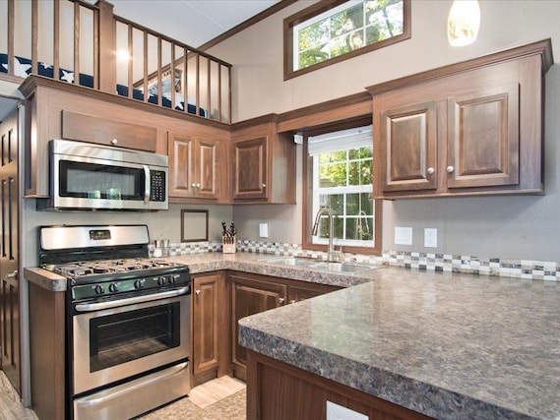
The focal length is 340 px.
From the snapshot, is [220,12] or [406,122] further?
[220,12]

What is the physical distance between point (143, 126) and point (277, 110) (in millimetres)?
1252

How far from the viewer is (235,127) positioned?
3.36 meters

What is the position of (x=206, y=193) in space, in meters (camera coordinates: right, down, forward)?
(-0.69, -0.16, 3.17)

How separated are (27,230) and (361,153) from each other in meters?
2.59

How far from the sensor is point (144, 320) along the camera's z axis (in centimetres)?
228

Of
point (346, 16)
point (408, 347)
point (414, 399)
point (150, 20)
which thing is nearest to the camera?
point (414, 399)

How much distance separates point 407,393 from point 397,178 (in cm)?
164

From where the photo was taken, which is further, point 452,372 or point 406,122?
point 406,122

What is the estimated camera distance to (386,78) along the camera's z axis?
2.59 m

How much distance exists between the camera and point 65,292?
1.94 metres

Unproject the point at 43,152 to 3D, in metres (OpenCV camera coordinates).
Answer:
(-1.55, -0.37, 2.18)

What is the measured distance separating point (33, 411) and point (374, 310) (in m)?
2.54

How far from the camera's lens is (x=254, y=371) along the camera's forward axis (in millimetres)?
1025

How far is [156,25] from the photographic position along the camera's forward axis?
3.62 m

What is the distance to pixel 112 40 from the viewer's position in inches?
102

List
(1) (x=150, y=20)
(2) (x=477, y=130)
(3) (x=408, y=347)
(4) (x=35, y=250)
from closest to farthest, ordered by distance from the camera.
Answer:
1. (3) (x=408, y=347)
2. (2) (x=477, y=130)
3. (4) (x=35, y=250)
4. (1) (x=150, y=20)

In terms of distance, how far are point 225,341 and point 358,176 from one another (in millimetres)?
1759

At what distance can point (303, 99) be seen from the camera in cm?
310

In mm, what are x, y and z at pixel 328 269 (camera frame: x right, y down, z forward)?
(357, 440, 2573)

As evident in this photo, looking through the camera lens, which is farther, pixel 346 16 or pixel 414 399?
pixel 346 16

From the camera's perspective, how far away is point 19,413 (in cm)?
228

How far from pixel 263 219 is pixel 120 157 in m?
1.47
